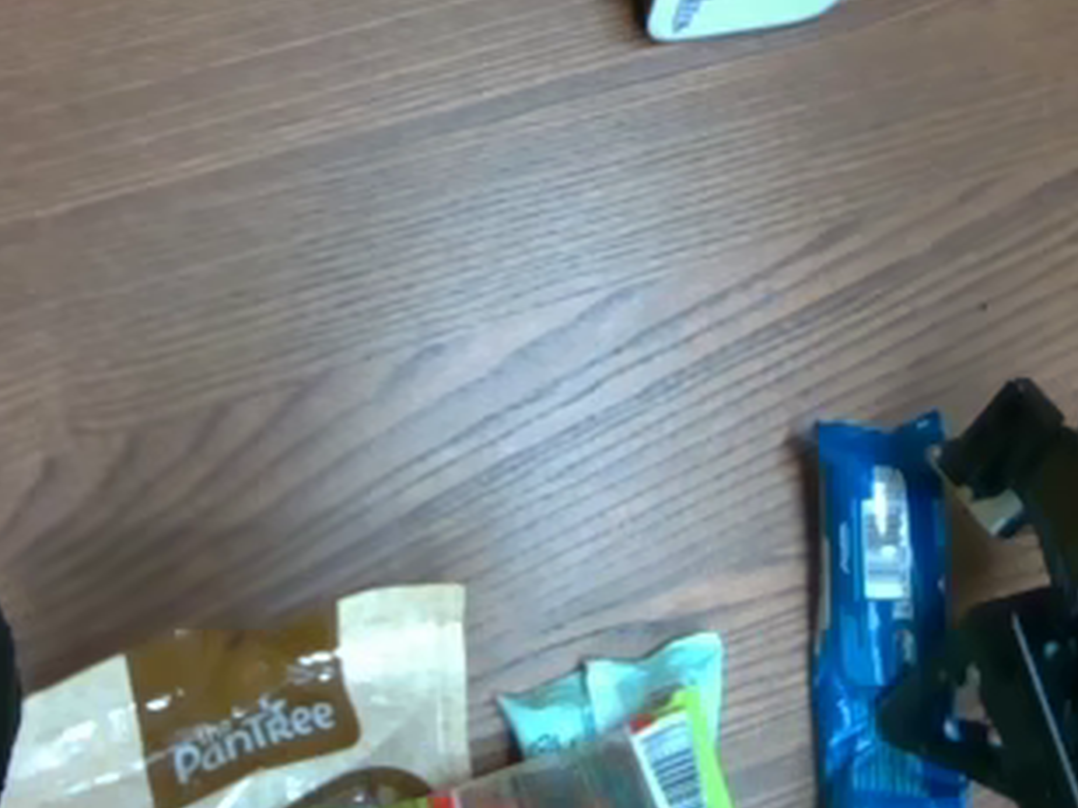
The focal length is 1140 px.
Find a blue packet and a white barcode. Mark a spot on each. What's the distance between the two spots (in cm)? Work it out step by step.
Blue packet: at (894, 799), depth ≈ 42.9 cm
White barcode: at (887, 547), depth ≈ 44.2 cm
Gap across the image ≈ 9.3 cm
Depth gap = 44.2 − 42.9 = 1.3 cm
Distance = √(gap across the image² + depth gap²) = √(9.3² + 1.3²) = 9.4 cm
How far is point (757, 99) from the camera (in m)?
0.502
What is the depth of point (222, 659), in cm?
37.9
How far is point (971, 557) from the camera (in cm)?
47.3
